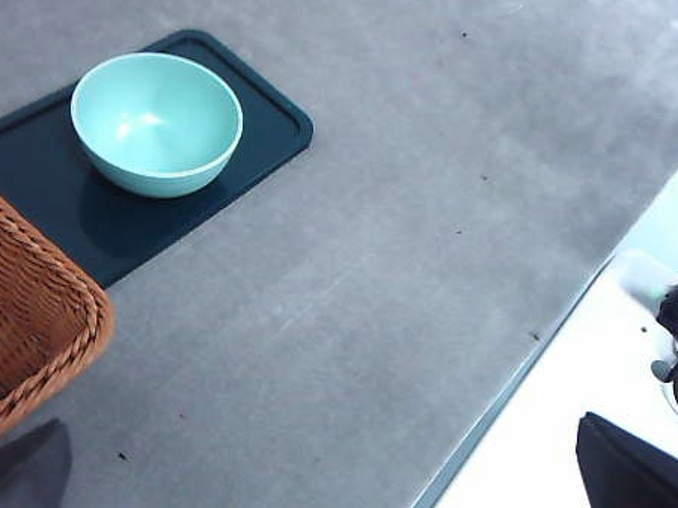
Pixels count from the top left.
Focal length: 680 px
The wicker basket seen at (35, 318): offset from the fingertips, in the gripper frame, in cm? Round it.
Left: 18 centimetres, down: 11 centimetres and forward: 29 centimetres.
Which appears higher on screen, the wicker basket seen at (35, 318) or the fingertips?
The wicker basket seen at (35, 318).
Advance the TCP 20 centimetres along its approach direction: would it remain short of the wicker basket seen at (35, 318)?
Yes.
